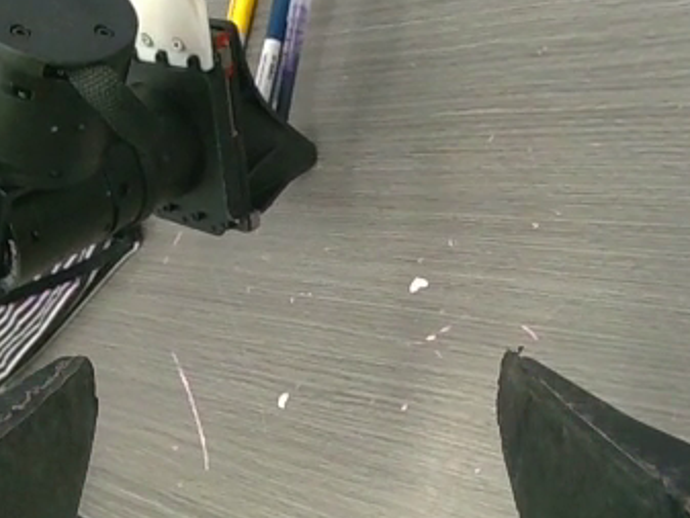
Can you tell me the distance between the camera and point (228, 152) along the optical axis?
37.4 cm

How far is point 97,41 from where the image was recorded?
0.26 m

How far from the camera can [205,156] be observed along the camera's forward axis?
373 mm

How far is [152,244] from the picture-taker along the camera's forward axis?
53.9 centimetres

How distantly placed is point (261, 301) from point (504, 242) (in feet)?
0.51

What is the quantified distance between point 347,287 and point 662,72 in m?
0.19

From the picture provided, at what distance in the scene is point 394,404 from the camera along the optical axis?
1.366 ft

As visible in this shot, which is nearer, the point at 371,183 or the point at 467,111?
the point at 467,111

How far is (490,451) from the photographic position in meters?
0.38

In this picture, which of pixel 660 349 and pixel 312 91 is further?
pixel 312 91

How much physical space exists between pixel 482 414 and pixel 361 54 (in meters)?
0.21

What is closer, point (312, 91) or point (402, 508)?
point (402, 508)

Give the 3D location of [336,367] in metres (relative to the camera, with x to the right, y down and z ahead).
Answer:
(-0.005, 0.059, 0.439)

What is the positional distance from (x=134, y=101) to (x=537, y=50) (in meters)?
0.20

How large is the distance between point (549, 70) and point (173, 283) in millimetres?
269

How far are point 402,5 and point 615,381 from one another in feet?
0.76

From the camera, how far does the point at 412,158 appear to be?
430 mm

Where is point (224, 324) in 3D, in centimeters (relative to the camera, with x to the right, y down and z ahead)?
(-7.4, 4.0, 49.1)

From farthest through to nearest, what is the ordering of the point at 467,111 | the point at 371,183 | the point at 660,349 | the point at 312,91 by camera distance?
the point at 312,91 → the point at 371,183 → the point at 467,111 → the point at 660,349

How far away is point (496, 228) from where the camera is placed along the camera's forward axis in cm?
39.7

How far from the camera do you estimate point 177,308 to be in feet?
1.70

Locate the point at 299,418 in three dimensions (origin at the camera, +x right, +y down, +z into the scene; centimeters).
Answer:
(-2.5, 8.9, 44.9)

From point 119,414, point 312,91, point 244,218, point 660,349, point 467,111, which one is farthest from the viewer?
point 119,414
